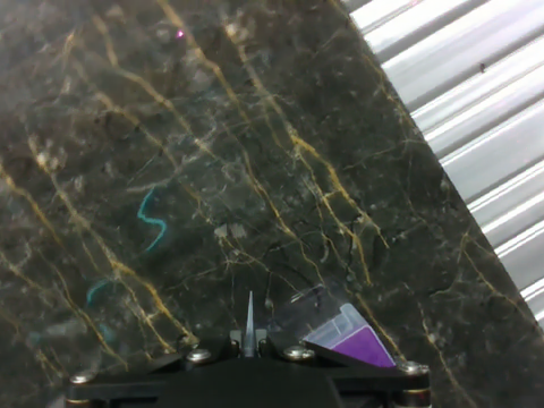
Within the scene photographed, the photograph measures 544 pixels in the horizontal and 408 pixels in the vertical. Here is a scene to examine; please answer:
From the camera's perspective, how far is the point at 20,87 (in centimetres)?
32.0

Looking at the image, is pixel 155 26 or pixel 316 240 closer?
pixel 155 26

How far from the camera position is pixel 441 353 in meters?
0.38

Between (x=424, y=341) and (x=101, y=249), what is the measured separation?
0.24 metres

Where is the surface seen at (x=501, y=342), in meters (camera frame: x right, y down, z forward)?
(0.167, 0.101, 0.381)

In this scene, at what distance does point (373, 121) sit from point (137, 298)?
0.656 feet

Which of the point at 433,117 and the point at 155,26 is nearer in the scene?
the point at 155,26

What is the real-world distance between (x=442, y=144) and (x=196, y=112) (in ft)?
0.55

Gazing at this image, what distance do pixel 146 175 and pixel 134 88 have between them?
2.20 inches

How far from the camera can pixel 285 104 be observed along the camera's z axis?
33.9 centimetres

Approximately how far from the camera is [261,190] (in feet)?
1.13

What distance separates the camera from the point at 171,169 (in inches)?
13.28

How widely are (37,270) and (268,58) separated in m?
0.21

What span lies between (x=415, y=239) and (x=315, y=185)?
0.266 ft

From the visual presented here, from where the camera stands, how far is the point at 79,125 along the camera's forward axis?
0.33 metres

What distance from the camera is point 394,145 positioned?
0.35m

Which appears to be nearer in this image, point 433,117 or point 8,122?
point 8,122

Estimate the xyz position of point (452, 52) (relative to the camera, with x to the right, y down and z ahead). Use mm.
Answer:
(121, -101, 347)

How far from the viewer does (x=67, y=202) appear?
13.13 inches

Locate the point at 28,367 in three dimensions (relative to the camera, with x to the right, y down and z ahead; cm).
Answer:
(-16.6, 11.1, 34.7)

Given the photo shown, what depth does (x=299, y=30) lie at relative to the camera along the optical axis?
13.09 inches
